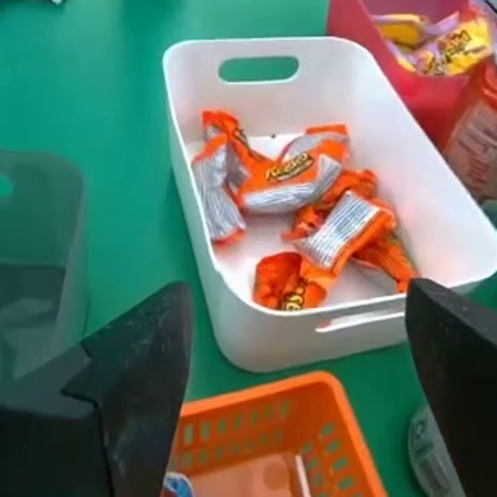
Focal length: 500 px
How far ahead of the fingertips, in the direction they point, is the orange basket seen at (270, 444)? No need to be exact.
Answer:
Roughly 3 in
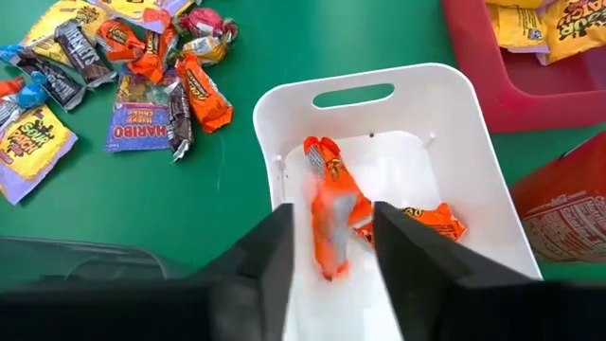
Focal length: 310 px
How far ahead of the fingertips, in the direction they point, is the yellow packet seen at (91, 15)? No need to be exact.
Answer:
Roughly 11 in
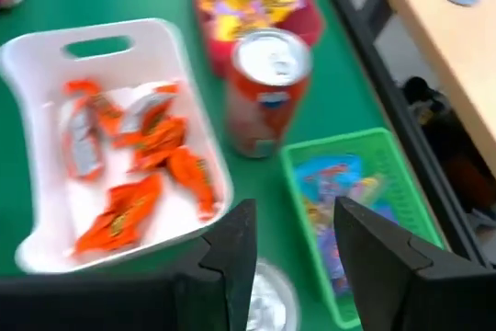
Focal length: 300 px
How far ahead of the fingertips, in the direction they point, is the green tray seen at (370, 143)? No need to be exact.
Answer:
Roughly 7 in
